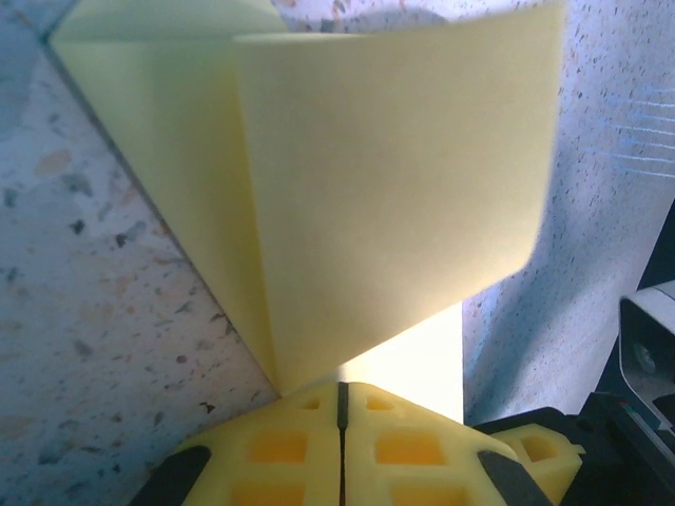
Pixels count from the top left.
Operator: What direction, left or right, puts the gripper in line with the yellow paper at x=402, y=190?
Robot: Right
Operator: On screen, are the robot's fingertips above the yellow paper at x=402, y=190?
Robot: No
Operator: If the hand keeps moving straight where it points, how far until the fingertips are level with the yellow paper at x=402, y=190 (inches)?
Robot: 0.4 inches
